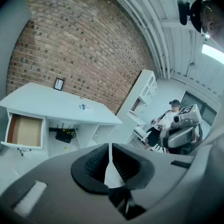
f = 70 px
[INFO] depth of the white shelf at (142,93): 4.9 feet
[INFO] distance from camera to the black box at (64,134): 3.2 feet
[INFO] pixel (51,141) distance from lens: 2.4 feet
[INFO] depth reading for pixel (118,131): 5.2 feet
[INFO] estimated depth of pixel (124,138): 4.8 feet
